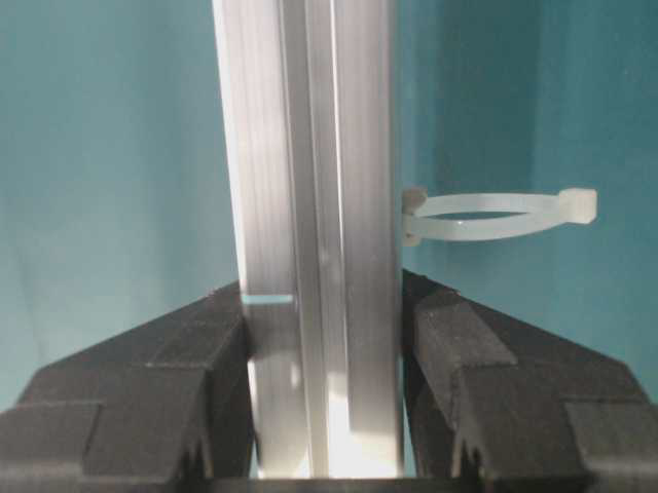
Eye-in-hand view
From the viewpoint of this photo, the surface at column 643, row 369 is 12 inches away.
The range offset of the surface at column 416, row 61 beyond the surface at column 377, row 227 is 6 inches.
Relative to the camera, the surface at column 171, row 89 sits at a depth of 11 inches.
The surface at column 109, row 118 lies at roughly 12 inches from the camera.
